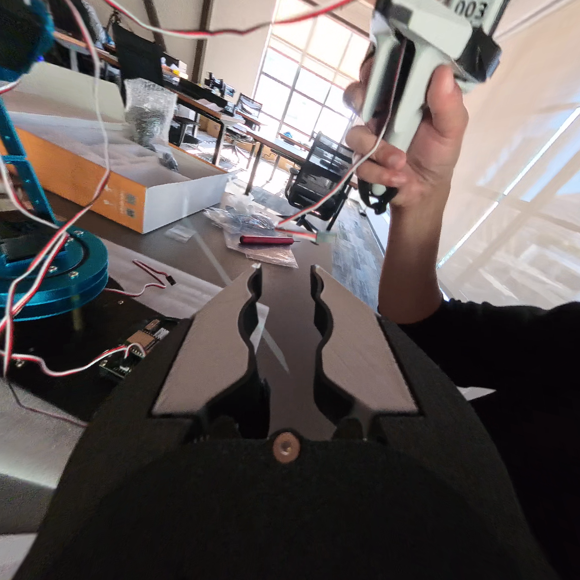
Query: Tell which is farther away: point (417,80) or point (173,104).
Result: That would be point (173,104).
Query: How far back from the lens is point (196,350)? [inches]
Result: Roughly 3.1 inches from the viewpoint.
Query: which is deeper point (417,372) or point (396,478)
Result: I think point (417,372).
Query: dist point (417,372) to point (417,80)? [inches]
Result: Roughly 7.2 inches.
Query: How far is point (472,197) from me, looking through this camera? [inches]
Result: Around 91.9 inches.
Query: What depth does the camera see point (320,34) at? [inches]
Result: 189.6 inches.
